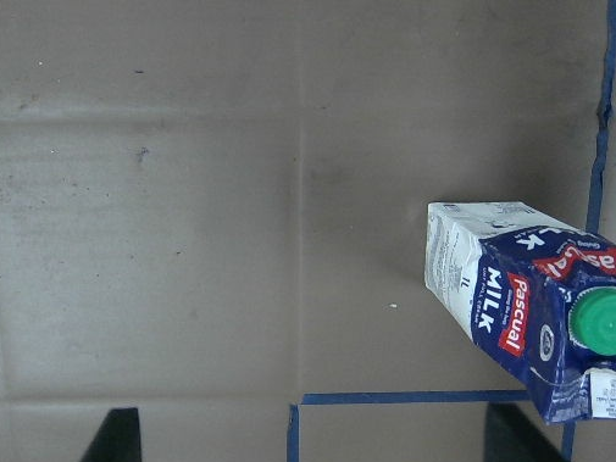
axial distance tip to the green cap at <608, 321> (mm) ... 103
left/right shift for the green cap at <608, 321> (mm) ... right: 145
